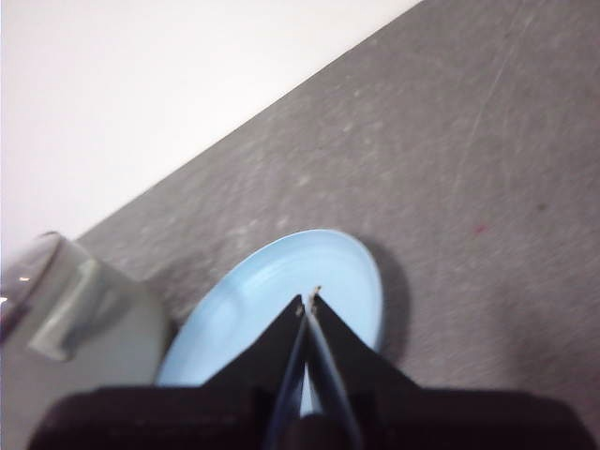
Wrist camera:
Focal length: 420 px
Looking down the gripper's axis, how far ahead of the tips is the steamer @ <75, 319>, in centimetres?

Approx. 12.2 centimetres.

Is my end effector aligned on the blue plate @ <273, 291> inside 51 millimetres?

No

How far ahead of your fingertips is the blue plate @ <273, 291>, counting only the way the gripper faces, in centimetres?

Around 20.0 centimetres forward.

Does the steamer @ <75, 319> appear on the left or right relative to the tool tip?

Left for the steamer @ <75, 319>.

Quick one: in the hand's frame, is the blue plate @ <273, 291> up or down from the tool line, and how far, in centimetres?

Move 11.2 centimetres down.

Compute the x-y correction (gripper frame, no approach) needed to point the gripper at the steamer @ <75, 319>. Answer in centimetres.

It's 15.2 centimetres left and 8.7 centimetres down in the gripper's frame.

